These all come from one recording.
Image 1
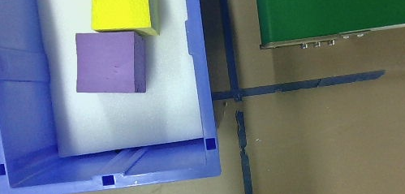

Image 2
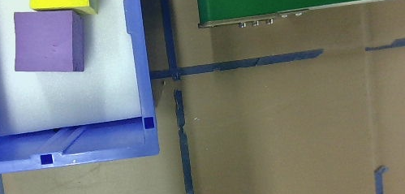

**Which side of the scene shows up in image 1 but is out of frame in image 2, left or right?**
left

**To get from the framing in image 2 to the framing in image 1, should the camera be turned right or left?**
left

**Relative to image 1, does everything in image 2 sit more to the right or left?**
left

